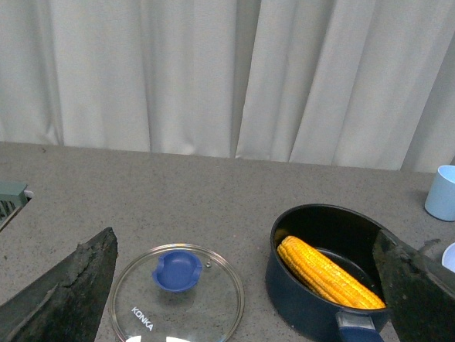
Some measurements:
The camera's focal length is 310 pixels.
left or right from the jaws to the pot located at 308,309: Right
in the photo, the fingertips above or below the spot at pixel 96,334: Above
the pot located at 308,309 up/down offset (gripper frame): 222mm down
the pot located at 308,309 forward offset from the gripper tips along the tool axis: 143mm
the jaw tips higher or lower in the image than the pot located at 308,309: Higher
